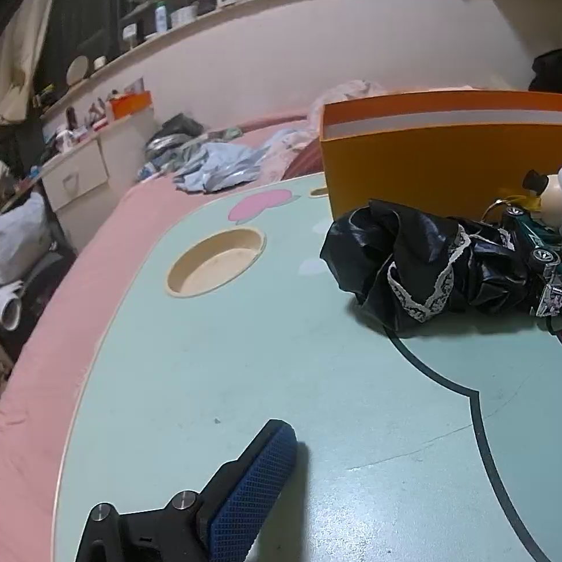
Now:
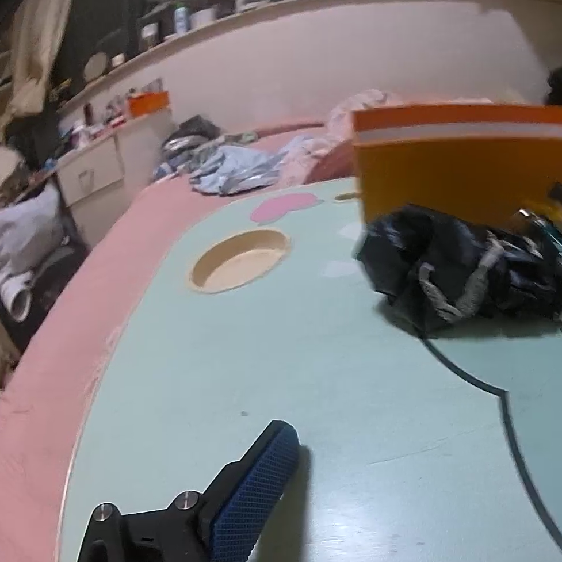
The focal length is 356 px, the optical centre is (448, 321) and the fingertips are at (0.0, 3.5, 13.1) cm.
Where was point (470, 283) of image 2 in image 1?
[439, 280]
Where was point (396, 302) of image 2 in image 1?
[365, 301]
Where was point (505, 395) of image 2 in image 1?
[475, 396]
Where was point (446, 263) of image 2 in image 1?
[413, 260]
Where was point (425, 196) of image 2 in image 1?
[397, 189]
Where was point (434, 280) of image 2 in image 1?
[401, 278]
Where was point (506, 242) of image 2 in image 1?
[478, 235]
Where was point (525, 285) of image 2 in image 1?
[497, 280]
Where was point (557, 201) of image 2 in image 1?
[532, 190]
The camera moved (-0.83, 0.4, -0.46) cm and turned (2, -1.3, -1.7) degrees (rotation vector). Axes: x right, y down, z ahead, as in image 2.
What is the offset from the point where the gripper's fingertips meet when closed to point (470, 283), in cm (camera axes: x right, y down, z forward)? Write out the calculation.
Same point in image 1: (439, 280)
Lens distortion: small
With the camera's turn undone = (439, 280) rotated by (-2, 1.3, 1.7) degrees = (448, 292)
Disparity in x = 448 − 470 = -22 px
Pixels from centre = 448 − 448 = 0 px
Depth = (focal length × move right − pixels from centre × move ahead) / disparity = (356 × (-0.83) − 0 × (-0.46)) / (-22) = (-295.48 − 0) / (-22) = -295.48 / (-22) = 13.4 cm
Right of the camera = (x − centre x) × depth / focal length = (470 − 448) × 13.4 / 356 = 0.8 cm
Down from the camera = (y − centre y) × depth / focal length = (283 − 321) × 13.4 / 356 = -1.4 cm
Offset = (right, down, depth) − fingertips = (0.8, -1.4, 13.4) − (0.0, 3.5, 13.1) = (0.8, -4.9, 0.3) cm
Between the fingers? no
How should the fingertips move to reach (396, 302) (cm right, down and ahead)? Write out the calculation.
Same point in image 1: (365, 301)
Lens distortion: small
With the camera's turn undone = (365, 301) rotated by (-2, 1.3, 1.7) degrees = (374, 311)
Disparity in x = 374 − 396 = -22 px
Pixels from centre = 374 − 448 = -74 px
Depth = (focal length × move right − pixels from centre × move ahead) / disparity = (356 × (-0.83) − (-74) × (-0.46)) / (-22) = (-295.48 − 34.04) / (-22) = -329.52 / (-22) = 15.0 cm
Right of the camera = (x − centre x) × depth / focal length = (396 − 448) × 15.0 / 356 = -2.2 cm
Down from the camera = (y − centre y) × depth / focal length = (302 − 321) × 15.0 / 356 = -0.8 cm
Offset = (right, down, depth) − fingertips = (-2.2, -0.8, 15.0) − (0.0, 3.5, 13.1) = (-2.2, -4.3, 1.9) cm
Between the fingers? no
